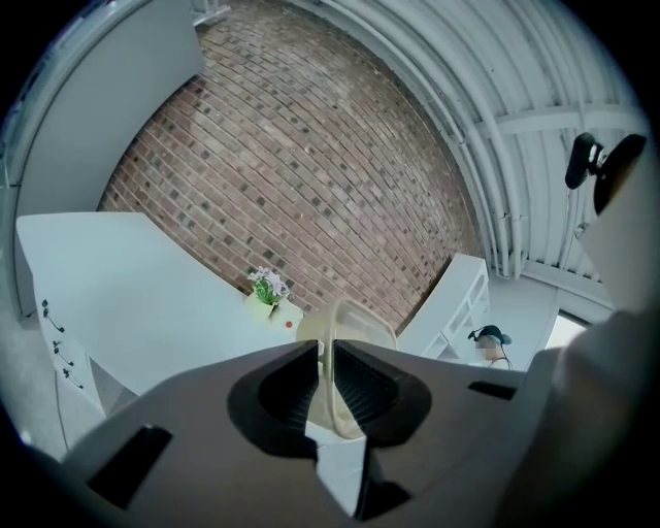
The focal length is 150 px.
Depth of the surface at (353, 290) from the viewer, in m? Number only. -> 0.918
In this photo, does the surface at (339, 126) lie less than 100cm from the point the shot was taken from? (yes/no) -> Yes
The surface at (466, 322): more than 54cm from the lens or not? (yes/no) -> Yes
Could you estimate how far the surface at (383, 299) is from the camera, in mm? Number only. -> 1015
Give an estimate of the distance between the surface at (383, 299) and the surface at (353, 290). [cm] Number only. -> 25.9
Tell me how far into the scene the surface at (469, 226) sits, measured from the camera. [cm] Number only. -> 121.4
